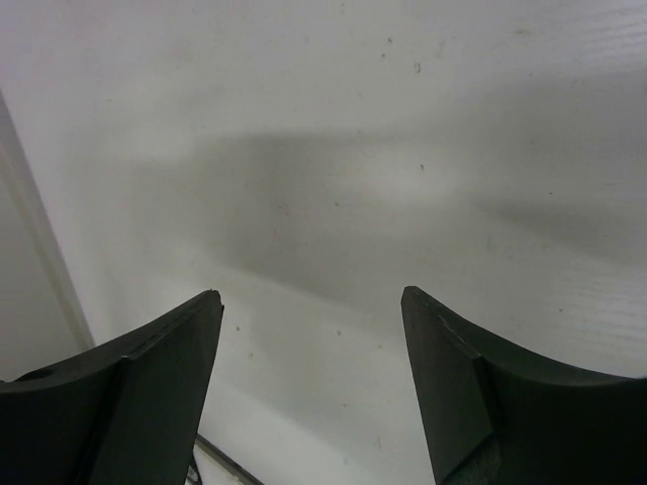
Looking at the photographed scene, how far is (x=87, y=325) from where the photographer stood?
0.776 m

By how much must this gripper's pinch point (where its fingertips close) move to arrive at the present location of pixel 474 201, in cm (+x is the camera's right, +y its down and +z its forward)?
(7.1, -3.9, 2.8)

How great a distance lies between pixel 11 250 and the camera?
72.6 cm

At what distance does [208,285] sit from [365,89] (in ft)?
0.815

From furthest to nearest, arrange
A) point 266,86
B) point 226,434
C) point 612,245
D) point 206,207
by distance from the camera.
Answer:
1. point 226,434
2. point 206,207
3. point 266,86
4. point 612,245

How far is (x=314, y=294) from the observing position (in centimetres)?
27.4

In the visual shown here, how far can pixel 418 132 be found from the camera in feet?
0.605

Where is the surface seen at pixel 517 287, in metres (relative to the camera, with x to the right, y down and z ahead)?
(0.085, 0.019, 0.177)

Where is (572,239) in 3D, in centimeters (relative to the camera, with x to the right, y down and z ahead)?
(9.7, -0.2, 15.6)

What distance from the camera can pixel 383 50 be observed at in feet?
0.597

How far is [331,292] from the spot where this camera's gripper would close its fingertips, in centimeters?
11.4

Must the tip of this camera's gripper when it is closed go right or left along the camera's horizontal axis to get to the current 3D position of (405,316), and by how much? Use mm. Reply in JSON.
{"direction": "right", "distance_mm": 34}

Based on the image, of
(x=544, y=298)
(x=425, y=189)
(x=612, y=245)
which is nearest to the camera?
(x=612, y=245)

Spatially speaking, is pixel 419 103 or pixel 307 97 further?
pixel 307 97

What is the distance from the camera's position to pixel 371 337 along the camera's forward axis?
250 mm

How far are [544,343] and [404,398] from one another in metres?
0.101

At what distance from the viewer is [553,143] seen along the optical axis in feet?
0.490

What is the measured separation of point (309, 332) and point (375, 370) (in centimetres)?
5.8

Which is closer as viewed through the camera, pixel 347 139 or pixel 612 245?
pixel 612 245

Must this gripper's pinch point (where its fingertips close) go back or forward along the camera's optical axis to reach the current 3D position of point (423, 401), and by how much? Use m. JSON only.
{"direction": "back", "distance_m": 0.029}

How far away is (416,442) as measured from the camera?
0.836 ft

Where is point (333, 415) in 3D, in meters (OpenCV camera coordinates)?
(0.006, 0.132, 0.308)

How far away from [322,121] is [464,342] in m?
0.161

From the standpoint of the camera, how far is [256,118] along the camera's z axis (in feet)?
0.835

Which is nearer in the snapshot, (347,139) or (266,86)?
(347,139)

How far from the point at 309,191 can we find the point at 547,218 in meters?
0.132

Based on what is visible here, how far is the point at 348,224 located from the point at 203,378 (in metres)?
0.130
